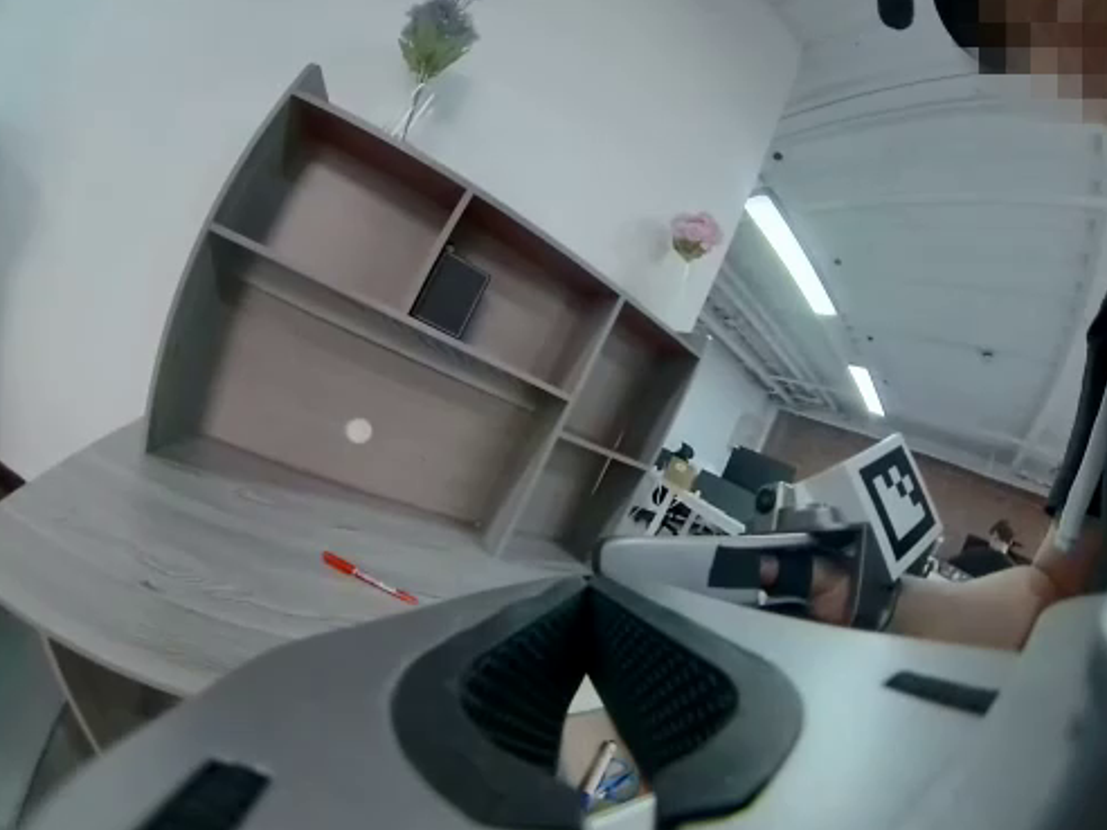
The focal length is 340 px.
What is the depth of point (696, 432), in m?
5.166
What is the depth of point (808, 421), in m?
5.671
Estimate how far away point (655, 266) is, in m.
0.739
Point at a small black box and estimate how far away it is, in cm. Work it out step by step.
Position in the image: (451, 298)
Opposite edges: (425, 280), (478, 307)
Apparent span = √((478 − 425)² + (307 − 280)²) = 59 px
Physical span ≈ 8.5 cm
Depth = focal length × physical span / apparent span = 340 × 8.5 / 59 = 49.0 cm
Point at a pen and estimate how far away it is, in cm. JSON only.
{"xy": [372, 581], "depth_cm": 35.3}
